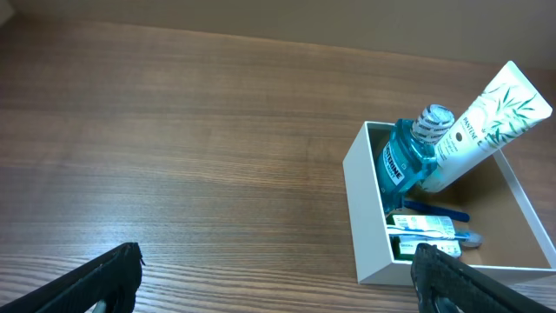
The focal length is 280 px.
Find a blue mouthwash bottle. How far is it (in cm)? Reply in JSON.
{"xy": [406, 161], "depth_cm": 32.7}
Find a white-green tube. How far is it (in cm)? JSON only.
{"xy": [508, 109], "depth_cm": 28.9}
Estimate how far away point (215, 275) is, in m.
0.34
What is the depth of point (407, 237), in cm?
36.4
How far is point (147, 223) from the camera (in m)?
0.37
